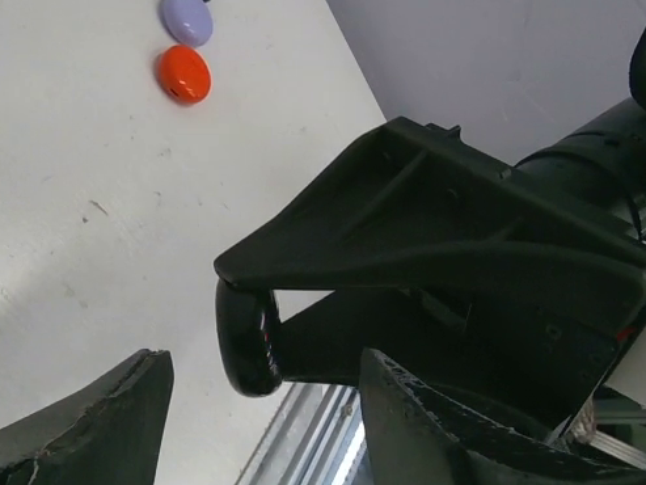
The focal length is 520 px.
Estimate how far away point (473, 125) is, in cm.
72.2
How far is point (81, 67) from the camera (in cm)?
37.9
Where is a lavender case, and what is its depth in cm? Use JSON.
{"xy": [188, 16], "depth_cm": 44.5}
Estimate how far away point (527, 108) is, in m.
0.678
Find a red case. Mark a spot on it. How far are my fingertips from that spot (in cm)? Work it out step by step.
Where the fingertips would meet: pixel (261, 358), depth ≈ 14.9 cm
Red case: pixel (182, 74), depth ≈ 42.8 cm
Ahead = object depth − fingertip depth = 42.8 − 14.9 = 27.9 cm
Right of the fingertips ≈ -6.6 cm
Down from the fingertips ≈ -20.4 cm
Distance = √(ahead² + right² + down²) = √(27.9² + (-6.6)² + (-20.4)²) = 35.2 cm
